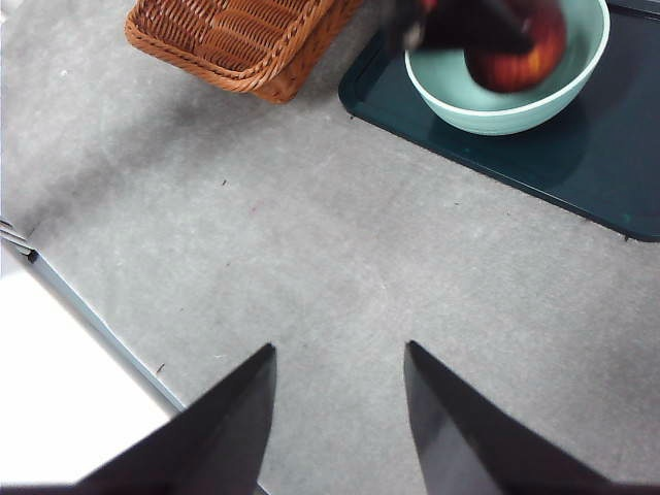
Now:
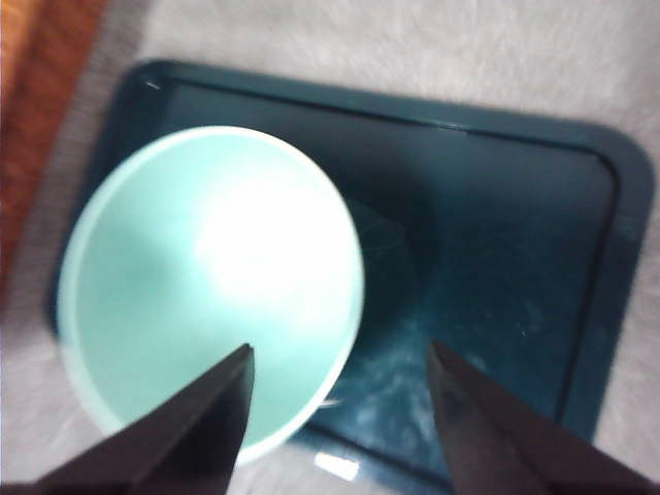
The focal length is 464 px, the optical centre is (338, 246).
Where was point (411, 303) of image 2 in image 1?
[606, 109]
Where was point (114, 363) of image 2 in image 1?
[420, 83]
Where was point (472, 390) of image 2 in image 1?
on the gripper
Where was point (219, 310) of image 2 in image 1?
[465, 99]
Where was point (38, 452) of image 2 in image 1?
[304, 168]
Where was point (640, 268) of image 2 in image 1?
out of view
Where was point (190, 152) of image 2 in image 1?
out of view
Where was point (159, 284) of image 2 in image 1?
[440, 67]
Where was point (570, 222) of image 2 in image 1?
out of view
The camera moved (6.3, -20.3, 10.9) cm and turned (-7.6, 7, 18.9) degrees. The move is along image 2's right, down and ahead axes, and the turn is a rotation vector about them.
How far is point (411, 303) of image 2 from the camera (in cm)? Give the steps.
Same point in image 1: (606, 109)
Lens distortion: small
Corrected for the turn = (606, 109) rotated by (7.6, -7, -18.9) degrees = (482, -23)
Disparity in y = -23 - 303 = -326 px
Pixels from centre = -23 - 246 = -269 px
Depth = (focal length · move down - pixels from centre · move ahead) / disparity = (464 · (-20.3) - (-269) · 10.9) / (-326) = (-9419.2 - (-2932.1)) / (-326) = -6487.1 / (-326) = 19.9 cm
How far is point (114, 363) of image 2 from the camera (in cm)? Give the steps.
Same point in image 1: (420, 83)
Lens distortion: small
Corrected for the turn = (420, 83) rotated by (7.6, -7, -18.9) degrees = (296, 3)
Disparity in y = 3 - 363 = -360 px
Pixels from centre = 3 - 246 = -243 px
Depth = (focal length · move down - pixels from centre · move ahead) / disparity = (464 · (-20.3) - (-243) · 10.9) / (-360) = (-9419.2 - (-2648.7)) / (-360) = -6770.5 / (-360) = 18.8 cm
